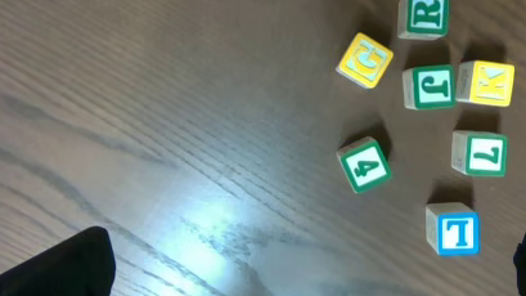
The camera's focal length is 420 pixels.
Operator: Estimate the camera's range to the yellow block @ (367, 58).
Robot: about 0.298 m
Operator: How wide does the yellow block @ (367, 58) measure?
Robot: about 0.030 m
